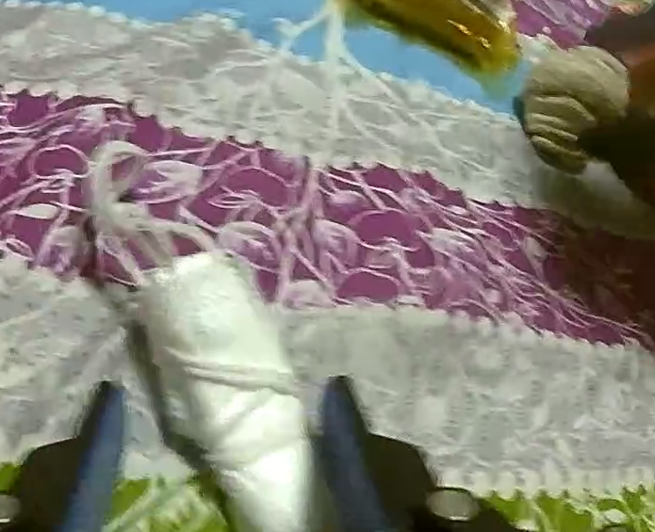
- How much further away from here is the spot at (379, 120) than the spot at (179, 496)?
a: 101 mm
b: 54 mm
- a
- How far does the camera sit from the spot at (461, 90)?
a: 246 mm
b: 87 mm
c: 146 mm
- a
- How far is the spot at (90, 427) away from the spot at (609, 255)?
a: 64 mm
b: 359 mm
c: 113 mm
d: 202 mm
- d
